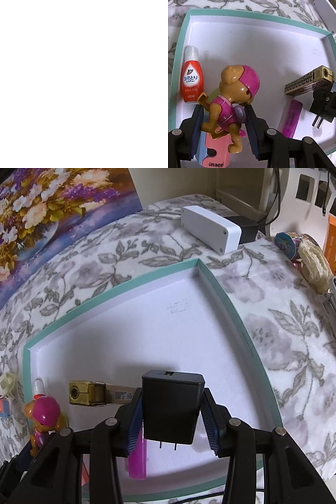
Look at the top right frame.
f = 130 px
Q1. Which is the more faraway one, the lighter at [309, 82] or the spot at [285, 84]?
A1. spot at [285, 84]

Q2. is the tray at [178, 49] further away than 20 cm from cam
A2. No

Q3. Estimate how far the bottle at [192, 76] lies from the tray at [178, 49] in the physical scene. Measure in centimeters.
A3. 4.0

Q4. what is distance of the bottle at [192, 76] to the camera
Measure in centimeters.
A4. 13.7

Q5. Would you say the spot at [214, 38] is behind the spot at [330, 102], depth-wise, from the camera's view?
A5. Yes

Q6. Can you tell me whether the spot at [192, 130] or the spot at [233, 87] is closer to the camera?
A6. spot at [192, 130]

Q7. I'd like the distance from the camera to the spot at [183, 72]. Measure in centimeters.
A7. 13.9

